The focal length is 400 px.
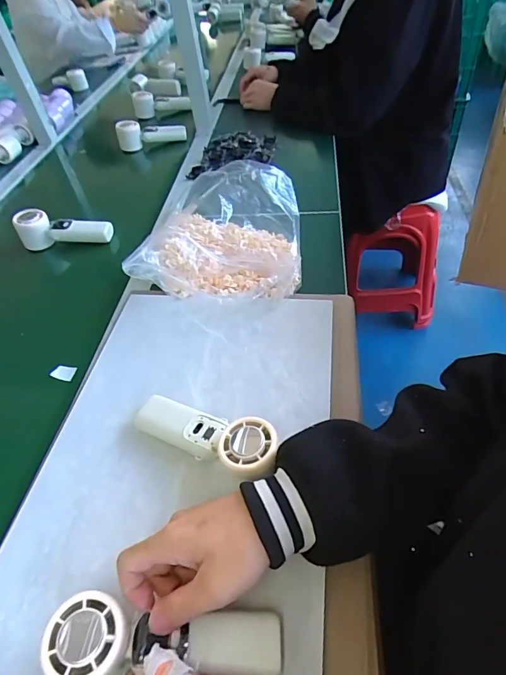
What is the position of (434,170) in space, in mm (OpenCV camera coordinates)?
(535, -492, 1191)

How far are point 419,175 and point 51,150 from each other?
104.3 cm

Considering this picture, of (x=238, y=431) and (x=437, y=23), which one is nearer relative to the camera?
(x=238, y=431)

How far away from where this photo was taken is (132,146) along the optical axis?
100.3cm

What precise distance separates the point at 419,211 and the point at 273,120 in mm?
487

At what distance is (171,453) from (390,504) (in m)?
0.225

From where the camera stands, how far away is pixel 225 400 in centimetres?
46.8

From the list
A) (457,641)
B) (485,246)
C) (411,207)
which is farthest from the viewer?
(411,207)

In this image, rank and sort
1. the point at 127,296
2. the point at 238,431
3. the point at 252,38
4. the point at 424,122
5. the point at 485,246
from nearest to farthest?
the point at 238,431, the point at 485,246, the point at 127,296, the point at 424,122, the point at 252,38

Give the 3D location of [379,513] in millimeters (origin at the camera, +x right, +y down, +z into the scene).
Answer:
(95, 133, 304)

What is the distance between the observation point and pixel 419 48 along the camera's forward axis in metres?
0.840

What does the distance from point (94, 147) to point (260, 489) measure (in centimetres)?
190.4

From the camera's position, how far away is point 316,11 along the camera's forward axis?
4.747 ft

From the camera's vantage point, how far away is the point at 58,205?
1252mm

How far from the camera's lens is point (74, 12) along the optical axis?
5.970 feet

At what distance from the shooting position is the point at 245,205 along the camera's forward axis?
2.172 ft

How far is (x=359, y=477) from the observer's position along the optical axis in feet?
1.020

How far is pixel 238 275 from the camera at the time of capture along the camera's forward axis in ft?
1.948

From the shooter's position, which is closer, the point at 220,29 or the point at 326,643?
the point at 326,643

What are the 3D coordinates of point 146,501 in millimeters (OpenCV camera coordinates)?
(-106, 163, 401)

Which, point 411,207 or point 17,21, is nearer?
point 411,207

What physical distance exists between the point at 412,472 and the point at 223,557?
0.485 feet

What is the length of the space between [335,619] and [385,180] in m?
1.149
